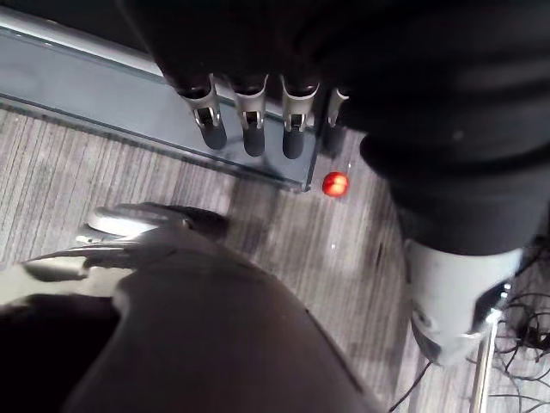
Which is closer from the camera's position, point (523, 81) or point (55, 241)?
point (523, 81)

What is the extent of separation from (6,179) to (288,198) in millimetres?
513

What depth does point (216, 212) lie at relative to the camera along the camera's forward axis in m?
0.531

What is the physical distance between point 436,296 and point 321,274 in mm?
492

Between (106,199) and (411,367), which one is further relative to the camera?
(411,367)

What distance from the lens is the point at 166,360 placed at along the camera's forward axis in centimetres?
9.0

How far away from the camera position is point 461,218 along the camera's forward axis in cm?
7.1

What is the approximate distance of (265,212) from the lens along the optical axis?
0.552 meters

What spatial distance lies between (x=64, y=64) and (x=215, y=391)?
18.88 inches

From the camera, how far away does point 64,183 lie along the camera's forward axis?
0.476m

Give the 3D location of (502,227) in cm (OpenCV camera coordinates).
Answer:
(5.8, 0.4, 7.0)

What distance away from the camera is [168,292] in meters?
0.132

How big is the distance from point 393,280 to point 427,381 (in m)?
0.269

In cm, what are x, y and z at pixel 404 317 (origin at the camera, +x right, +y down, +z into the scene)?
(28.6, 24.4, 61.8)

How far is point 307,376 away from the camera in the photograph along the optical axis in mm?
109

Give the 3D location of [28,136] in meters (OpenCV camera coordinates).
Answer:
(-0.458, -0.140, 0.464)

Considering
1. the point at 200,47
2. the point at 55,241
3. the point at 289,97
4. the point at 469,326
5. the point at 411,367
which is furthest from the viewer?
the point at 411,367

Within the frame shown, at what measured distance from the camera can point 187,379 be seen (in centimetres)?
8.5

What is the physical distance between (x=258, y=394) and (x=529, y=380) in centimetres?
93.9

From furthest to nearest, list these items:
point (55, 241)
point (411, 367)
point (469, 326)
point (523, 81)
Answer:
point (411, 367) > point (55, 241) > point (469, 326) > point (523, 81)

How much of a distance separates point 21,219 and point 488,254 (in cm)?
65.0

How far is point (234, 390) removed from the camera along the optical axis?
0.279 feet
